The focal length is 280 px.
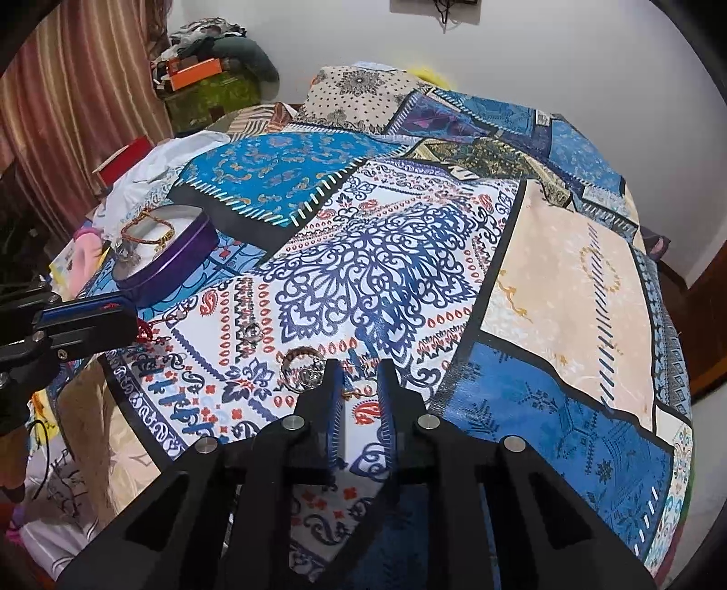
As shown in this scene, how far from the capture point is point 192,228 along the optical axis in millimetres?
194

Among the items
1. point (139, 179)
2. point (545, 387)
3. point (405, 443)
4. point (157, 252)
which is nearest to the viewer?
point (405, 443)

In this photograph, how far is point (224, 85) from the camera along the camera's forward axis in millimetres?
1076

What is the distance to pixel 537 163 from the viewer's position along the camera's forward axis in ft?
1.100

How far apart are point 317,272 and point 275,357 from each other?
5.0 centimetres

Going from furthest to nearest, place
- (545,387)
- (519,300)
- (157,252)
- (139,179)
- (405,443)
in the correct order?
1. (139,179)
2. (157,252)
3. (519,300)
4. (545,387)
5. (405,443)

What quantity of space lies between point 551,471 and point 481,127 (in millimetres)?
646

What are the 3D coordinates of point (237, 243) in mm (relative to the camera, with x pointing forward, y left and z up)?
(228, 102, 50)

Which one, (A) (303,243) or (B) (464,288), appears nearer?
(B) (464,288)

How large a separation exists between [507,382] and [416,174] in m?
0.223

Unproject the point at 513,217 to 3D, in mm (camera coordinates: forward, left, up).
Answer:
(182, -121, 63)

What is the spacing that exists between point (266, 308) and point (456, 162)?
31.9 centimetres

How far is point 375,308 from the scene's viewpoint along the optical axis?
0.135 meters

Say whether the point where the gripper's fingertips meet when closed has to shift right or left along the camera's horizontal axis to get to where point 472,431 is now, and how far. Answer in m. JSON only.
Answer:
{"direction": "right", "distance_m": 0.045}

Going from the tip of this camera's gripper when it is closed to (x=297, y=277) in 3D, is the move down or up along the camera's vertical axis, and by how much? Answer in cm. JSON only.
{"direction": "up", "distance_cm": 4.9}

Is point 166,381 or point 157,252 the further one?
point 157,252

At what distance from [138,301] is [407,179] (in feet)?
0.880

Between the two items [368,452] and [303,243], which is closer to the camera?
[368,452]

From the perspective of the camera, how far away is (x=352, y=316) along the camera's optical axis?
13.3 cm

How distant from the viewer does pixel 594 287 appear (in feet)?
0.556

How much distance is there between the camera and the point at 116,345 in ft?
0.282

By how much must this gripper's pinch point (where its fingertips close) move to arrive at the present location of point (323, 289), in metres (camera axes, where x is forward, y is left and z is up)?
(0.013, 0.017, 0.042)

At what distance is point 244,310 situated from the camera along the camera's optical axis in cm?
14.0

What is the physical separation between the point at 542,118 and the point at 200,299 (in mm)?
800

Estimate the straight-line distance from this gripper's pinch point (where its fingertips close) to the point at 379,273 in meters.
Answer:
0.054

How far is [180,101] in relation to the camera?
1.056 m

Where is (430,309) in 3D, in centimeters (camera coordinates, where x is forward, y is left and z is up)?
(13.5, -3.8, -0.5)
